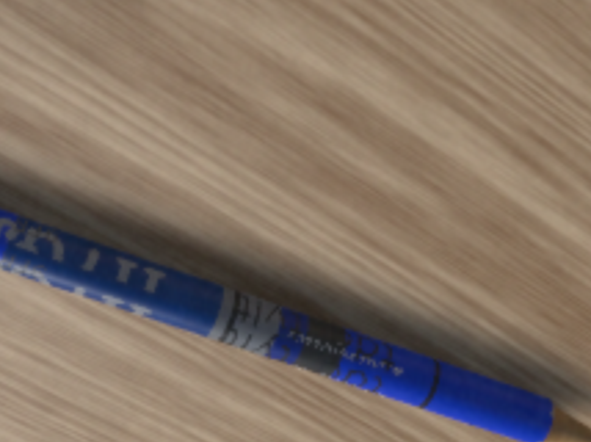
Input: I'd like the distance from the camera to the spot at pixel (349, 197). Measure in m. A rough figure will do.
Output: Approximately 0.16 metres.
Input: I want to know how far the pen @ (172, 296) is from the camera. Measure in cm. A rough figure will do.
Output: Approximately 16 centimetres.
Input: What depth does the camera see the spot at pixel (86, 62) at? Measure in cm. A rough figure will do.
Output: I'd estimate 14 centimetres.
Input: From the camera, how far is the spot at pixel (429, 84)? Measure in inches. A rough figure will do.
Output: 6 inches, roughly.
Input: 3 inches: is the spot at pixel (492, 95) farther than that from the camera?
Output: yes
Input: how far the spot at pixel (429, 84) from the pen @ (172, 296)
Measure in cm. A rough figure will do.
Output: Straight line: 4 centimetres.
